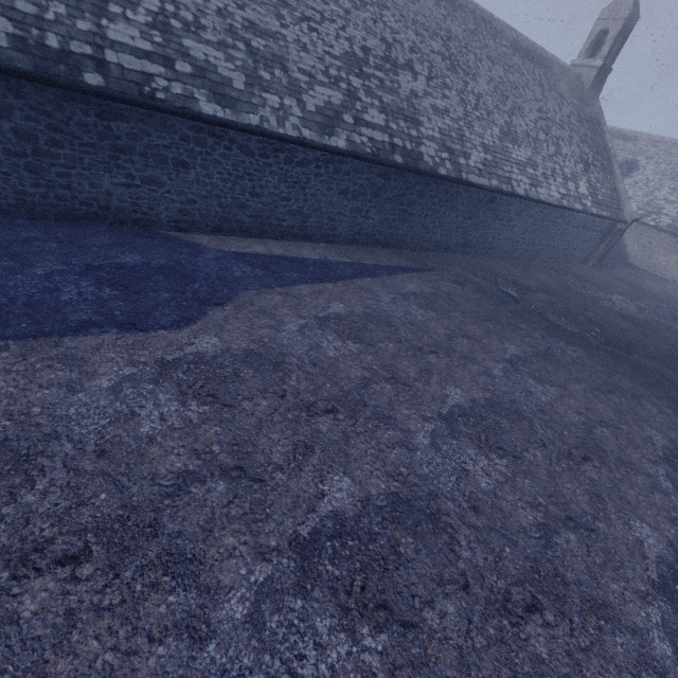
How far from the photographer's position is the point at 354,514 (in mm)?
4078

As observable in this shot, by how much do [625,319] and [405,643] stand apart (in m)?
15.7

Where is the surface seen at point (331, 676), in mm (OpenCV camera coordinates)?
(-67, 2858, 2871)

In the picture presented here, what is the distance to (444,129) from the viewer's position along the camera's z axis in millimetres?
12344

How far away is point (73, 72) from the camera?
6539mm

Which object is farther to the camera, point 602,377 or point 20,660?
point 602,377

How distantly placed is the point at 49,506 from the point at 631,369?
43.0 ft

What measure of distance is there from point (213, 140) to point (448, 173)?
26.1 feet

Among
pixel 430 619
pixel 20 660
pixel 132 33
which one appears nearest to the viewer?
pixel 20 660

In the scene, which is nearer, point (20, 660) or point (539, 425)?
point (20, 660)

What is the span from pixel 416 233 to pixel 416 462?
406 inches

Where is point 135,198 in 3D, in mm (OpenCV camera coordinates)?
(-4972, -3422, 8266)

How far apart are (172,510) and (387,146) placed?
11074 millimetres

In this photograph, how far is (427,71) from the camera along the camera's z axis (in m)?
12.5

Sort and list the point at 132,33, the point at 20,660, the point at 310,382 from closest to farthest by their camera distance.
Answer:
the point at 20,660 < the point at 310,382 < the point at 132,33

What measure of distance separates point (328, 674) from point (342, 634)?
0.30m

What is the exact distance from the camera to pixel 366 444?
4.99 metres

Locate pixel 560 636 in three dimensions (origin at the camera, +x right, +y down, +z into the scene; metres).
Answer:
(2.36, 3.15, 3.60)

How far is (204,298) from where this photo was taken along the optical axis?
6957mm

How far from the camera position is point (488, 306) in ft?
35.6

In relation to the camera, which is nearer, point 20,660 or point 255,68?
point 20,660

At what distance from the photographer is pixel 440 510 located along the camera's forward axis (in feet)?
14.5

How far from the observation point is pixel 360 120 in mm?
10273
